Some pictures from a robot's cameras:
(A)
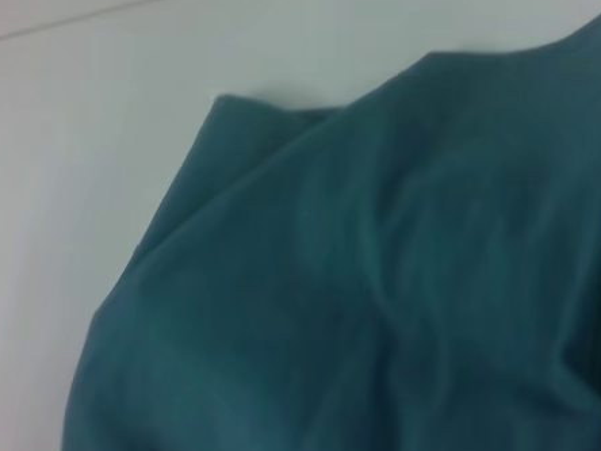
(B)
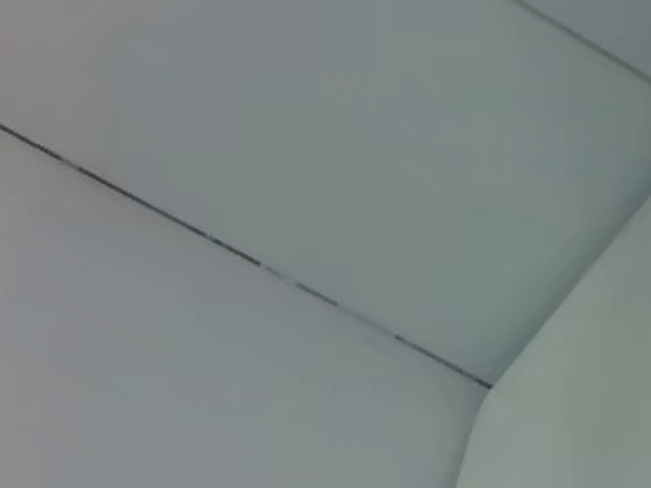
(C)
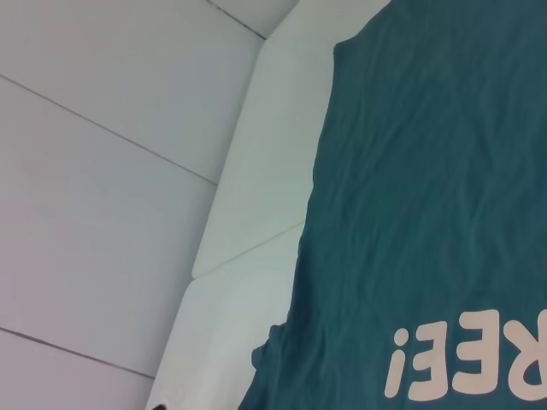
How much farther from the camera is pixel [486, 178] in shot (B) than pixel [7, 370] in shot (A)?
740mm
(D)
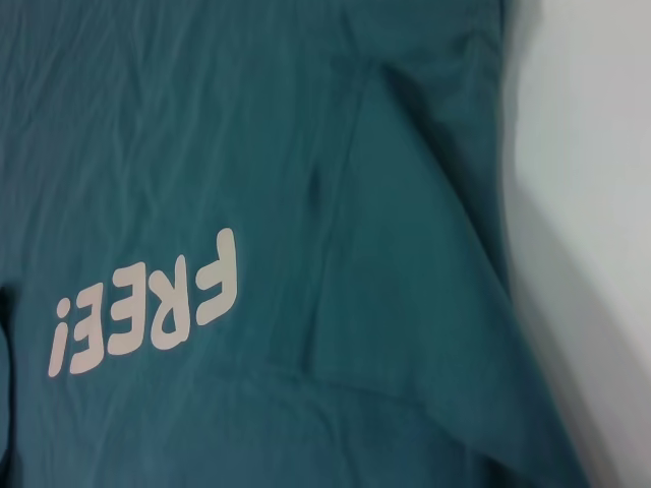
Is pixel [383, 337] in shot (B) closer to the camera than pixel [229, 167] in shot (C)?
No
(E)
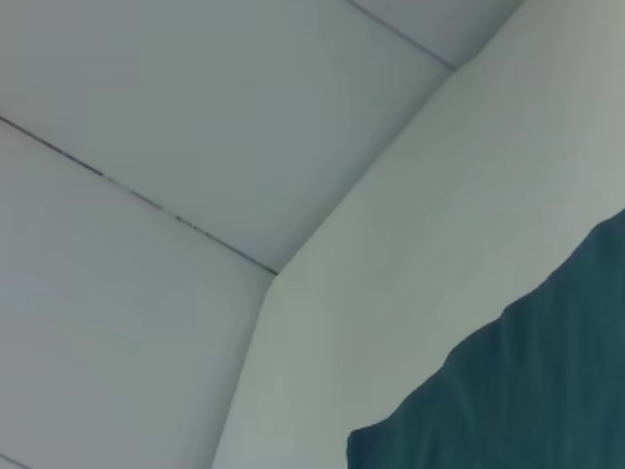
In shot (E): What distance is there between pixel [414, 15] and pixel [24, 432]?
About 571mm
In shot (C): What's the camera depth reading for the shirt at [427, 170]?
About 459mm
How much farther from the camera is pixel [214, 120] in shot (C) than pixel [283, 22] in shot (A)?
672mm
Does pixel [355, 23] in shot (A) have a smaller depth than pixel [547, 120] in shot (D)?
No
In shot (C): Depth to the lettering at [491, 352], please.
About 326mm
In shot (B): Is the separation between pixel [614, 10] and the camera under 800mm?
No
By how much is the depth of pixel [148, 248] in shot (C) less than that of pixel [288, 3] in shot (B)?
179mm
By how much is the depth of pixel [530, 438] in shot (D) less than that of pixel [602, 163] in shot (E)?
487mm
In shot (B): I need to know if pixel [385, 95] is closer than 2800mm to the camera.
Yes
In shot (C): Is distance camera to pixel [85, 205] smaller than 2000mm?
Yes
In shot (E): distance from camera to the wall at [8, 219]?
About 1189mm
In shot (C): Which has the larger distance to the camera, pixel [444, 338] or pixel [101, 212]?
Pixel [101, 212]
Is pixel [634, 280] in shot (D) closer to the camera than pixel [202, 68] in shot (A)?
Yes
